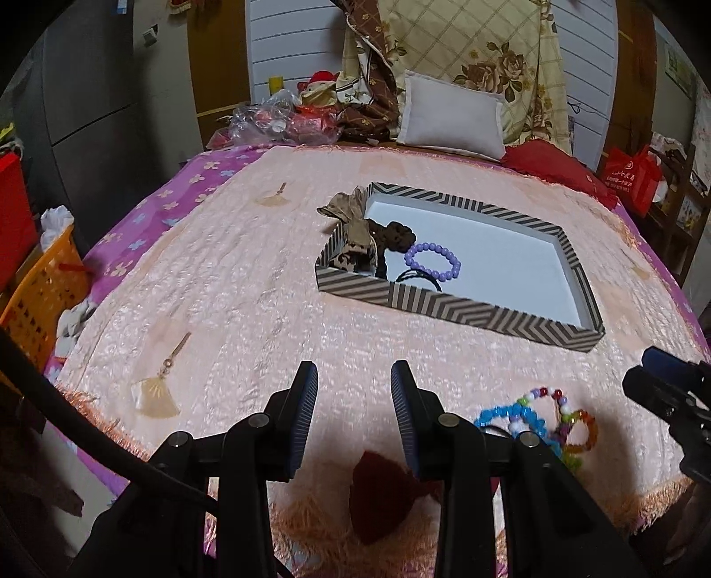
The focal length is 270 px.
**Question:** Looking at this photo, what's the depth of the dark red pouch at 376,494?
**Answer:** 6.0 inches

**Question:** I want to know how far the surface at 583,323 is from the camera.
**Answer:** 9.8 inches

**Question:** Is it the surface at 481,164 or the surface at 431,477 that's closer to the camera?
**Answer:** The surface at 431,477

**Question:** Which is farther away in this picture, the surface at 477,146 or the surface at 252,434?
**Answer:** The surface at 477,146

